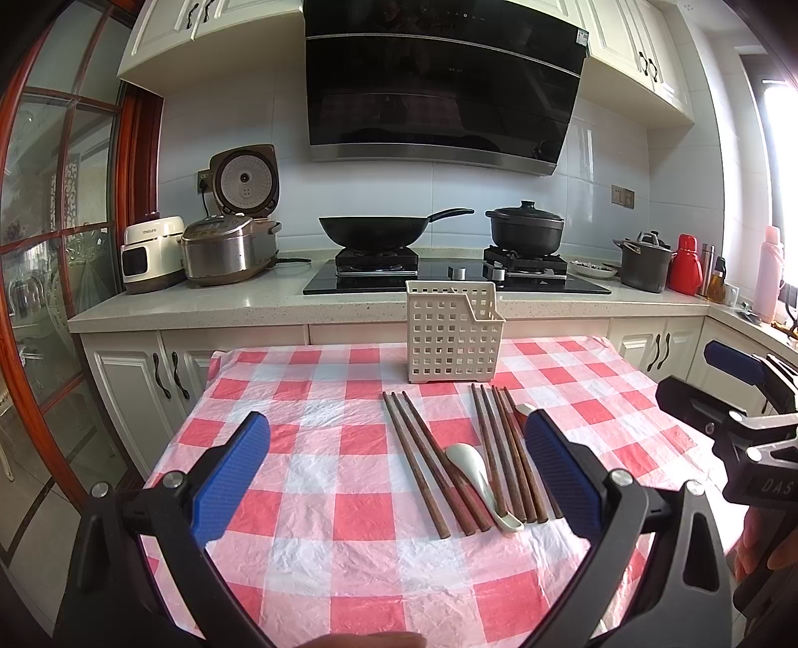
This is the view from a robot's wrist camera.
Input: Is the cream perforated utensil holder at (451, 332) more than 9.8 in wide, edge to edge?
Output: no
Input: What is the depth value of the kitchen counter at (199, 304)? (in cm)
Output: It's roughly 59.3 cm from the lens.
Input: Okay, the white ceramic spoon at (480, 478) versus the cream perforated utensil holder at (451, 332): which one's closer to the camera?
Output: the white ceramic spoon
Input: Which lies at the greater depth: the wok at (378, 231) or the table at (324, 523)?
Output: The wok is further away.
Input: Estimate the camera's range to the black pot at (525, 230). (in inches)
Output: I'd estimate 30.6 in.
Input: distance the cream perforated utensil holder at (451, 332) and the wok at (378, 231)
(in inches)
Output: I get 15.4 in.
